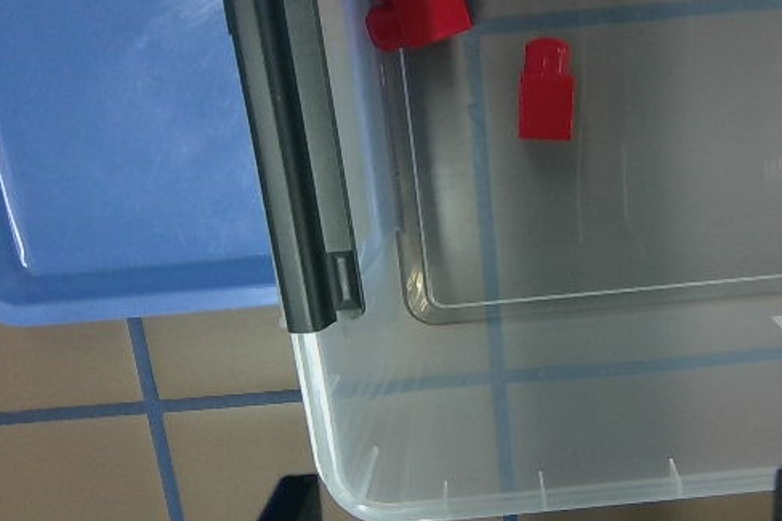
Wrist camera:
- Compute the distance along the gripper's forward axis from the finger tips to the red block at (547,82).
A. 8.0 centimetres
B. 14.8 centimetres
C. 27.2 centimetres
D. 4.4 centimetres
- C
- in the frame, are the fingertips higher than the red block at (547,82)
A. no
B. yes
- A
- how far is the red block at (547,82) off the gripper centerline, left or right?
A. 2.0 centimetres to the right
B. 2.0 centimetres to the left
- A
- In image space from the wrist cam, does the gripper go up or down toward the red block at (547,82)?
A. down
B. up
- B
